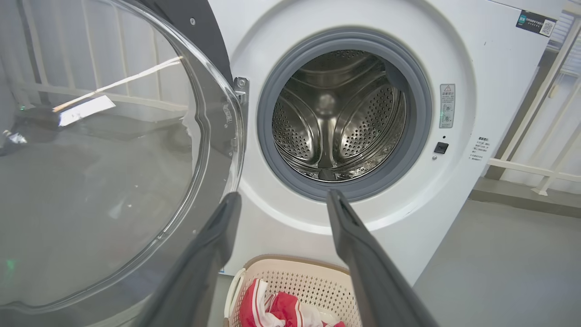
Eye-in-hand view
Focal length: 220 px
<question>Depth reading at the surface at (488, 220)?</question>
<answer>102.5 cm</answer>
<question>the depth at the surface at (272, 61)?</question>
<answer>37.4 cm</answer>
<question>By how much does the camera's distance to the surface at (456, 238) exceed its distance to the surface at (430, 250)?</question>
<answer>37.5 cm</answer>
